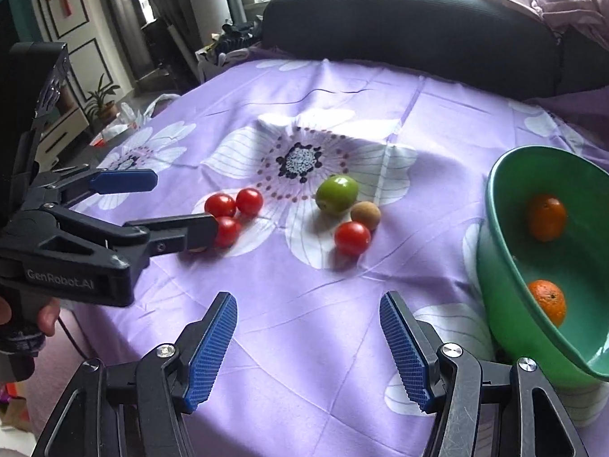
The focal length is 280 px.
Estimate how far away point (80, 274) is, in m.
0.078
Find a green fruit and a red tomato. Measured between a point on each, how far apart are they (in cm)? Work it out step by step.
Green fruit: at (335, 196), depth ≈ 23.4 cm
Red tomato: at (353, 237), depth ≈ 20.9 cm
Offset in the image plane ≈ 3.5 cm
Depth offset = 23.4 - 20.9 = 2.5 cm
Distance = √(offset in the image plane² + depth offset²) = √(3.5² + 2.5²) = 4.3 cm
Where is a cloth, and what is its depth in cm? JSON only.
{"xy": [308, 414], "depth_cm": 12.9}
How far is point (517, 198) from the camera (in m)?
0.193
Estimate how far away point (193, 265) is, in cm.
22.7
